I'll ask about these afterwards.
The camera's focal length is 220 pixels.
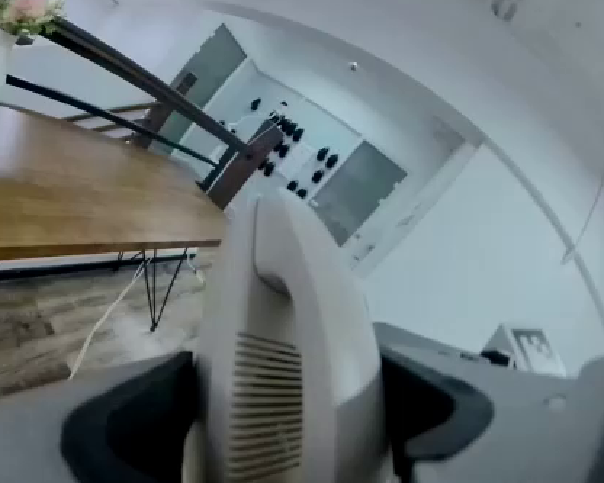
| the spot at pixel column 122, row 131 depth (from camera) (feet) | 6.2 |
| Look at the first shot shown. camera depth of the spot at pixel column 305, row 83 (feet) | 12.1 |
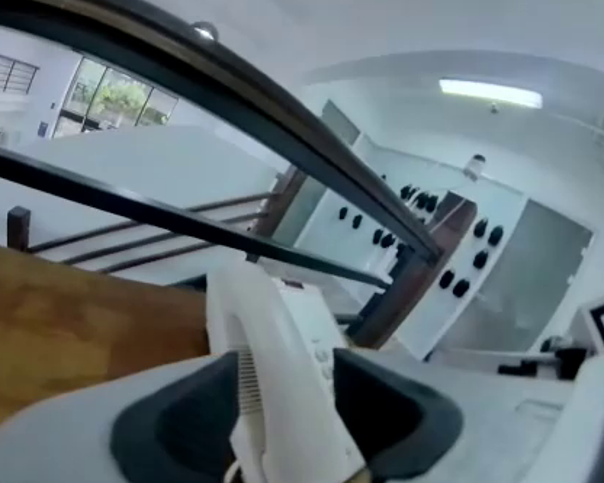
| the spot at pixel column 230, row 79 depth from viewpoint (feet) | 0.7 |
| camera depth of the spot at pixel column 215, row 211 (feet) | 6.0 |
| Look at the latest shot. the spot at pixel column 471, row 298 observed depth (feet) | 7.7 |
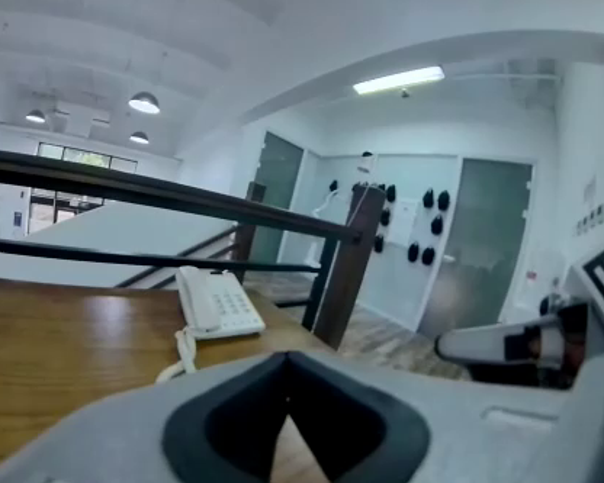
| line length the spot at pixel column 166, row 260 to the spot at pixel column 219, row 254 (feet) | 5.8 |
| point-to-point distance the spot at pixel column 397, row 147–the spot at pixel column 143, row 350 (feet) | 12.9 |
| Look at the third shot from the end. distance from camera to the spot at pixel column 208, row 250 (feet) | 7.0 |
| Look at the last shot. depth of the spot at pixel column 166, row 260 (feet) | 2.0 |
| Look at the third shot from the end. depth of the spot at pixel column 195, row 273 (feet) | 5.4 |
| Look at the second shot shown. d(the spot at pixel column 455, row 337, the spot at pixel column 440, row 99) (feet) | 11.8 |
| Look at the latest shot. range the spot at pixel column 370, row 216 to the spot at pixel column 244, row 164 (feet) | 9.1 |
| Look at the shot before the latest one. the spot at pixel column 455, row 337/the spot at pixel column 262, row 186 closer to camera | spot at pixel column 262, row 186 |
